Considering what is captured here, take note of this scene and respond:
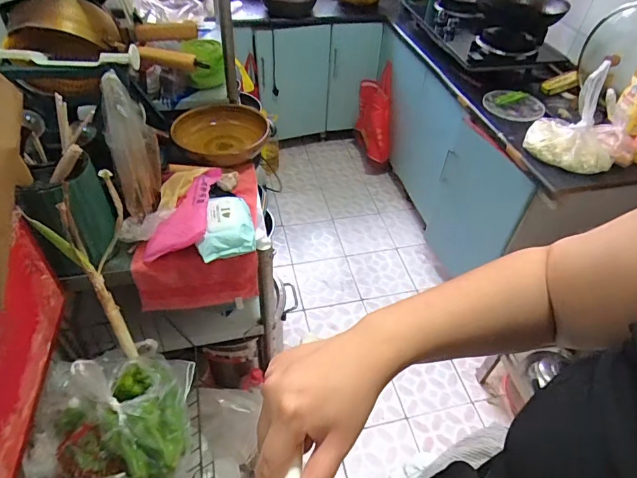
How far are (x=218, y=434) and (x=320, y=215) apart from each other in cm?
129.7

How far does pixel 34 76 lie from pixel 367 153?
1.760m

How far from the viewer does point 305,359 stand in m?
0.310

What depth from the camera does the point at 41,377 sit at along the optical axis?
2.296 feet

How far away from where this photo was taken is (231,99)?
1187 mm

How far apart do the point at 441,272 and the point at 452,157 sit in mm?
585

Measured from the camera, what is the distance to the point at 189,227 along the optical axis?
32.77 inches

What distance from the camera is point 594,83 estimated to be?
109.3 centimetres

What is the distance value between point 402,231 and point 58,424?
5.222ft

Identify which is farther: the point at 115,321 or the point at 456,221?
the point at 456,221

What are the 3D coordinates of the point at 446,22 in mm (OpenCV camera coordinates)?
(529, -897, 1722)

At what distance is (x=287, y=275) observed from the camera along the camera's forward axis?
183.8cm

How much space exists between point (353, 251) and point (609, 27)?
126.0cm

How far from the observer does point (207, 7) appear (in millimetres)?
1852

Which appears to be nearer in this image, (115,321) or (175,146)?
(115,321)

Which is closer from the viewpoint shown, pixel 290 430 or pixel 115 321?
pixel 290 430

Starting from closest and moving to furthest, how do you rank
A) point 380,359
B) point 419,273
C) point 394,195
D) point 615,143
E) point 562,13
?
point 380,359 → point 615,143 → point 562,13 → point 419,273 → point 394,195

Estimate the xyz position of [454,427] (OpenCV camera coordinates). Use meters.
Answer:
(0.453, 0.626, 1.403)

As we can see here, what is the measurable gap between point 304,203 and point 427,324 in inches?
71.90

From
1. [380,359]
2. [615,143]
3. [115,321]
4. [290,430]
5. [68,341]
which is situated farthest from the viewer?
[615,143]

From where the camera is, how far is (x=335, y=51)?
2.030 m

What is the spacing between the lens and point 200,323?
3.440 feet

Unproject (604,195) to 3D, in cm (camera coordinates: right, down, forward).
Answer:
(81.3, -12.3, 118.5)
